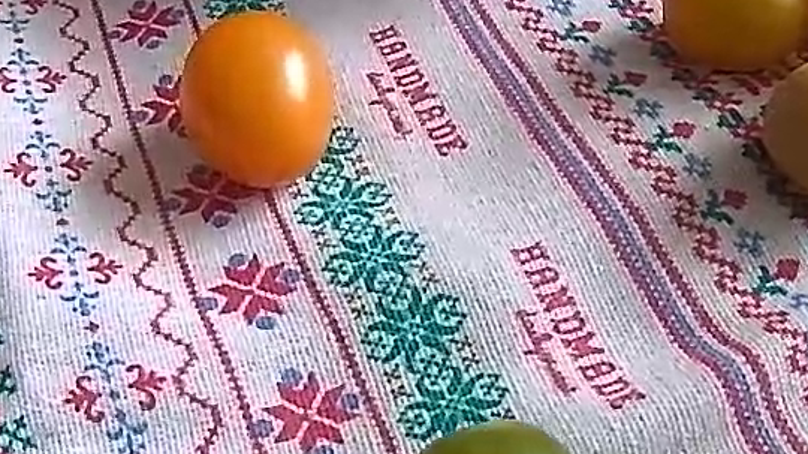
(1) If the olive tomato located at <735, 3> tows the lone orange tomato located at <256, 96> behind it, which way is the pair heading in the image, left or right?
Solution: Right.
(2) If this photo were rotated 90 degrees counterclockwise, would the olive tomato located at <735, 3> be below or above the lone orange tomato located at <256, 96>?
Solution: Above.
